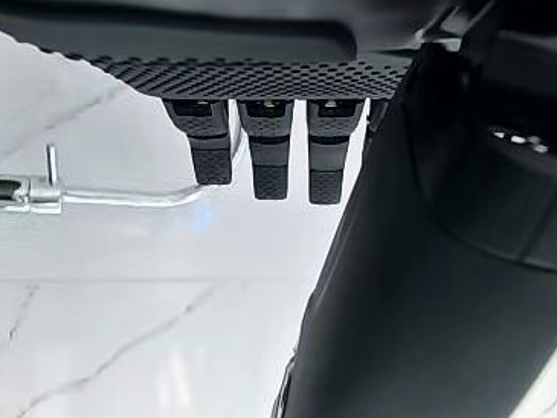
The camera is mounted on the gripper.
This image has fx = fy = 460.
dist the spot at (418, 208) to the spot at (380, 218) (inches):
0.2
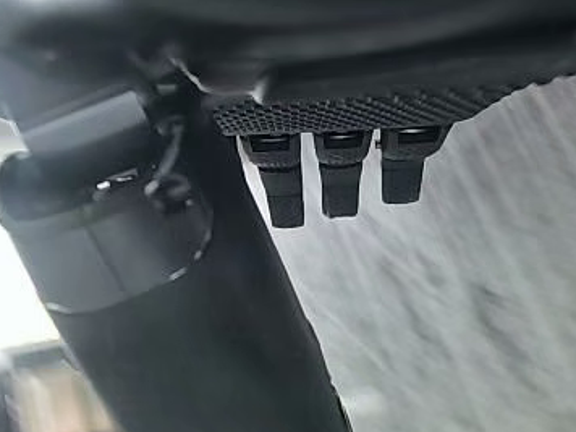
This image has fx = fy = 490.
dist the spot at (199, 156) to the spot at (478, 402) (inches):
27.0
